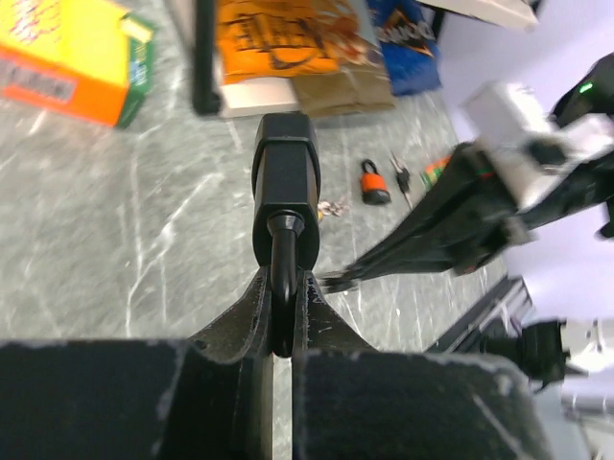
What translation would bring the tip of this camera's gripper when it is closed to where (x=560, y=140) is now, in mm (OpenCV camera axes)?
(136, -65, 40)

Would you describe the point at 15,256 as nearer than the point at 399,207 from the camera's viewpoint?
Yes

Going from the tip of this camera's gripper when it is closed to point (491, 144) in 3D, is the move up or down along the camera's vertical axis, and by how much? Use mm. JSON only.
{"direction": "up", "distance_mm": 66}

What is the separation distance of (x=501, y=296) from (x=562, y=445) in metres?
0.337

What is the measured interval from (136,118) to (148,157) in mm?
40

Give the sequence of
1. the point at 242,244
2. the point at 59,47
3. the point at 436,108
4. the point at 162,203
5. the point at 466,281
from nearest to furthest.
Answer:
the point at 59,47
the point at 162,203
the point at 242,244
the point at 466,281
the point at 436,108

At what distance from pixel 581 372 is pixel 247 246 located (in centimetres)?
50.9

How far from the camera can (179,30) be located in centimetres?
41.6

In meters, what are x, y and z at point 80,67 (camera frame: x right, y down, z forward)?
(-0.162, -0.119, 0.267)

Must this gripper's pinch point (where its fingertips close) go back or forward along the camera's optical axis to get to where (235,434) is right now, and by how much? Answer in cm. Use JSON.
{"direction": "back", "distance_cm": 9.3}

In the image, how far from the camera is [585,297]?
0.781 meters

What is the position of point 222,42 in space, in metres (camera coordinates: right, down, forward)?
(-0.088, -0.199, 0.391)

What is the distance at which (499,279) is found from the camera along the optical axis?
792 mm

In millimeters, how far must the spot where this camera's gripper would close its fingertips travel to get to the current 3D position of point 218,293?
233

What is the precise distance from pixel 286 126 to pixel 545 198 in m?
0.219

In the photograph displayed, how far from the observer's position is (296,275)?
12.7 cm

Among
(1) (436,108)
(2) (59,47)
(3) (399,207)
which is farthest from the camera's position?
(1) (436,108)

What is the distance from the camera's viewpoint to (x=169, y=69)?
39.4cm

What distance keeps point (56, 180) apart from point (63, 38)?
0.348 ft

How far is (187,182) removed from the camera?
37.4 cm

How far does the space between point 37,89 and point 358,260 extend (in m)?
0.283

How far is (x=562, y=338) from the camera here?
543 mm

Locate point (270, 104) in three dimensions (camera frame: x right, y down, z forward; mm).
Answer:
(-42, -150, 440)

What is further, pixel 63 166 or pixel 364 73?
pixel 364 73

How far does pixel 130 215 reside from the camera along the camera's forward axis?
330 millimetres

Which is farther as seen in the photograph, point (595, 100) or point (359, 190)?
point (359, 190)

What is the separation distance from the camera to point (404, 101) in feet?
2.350
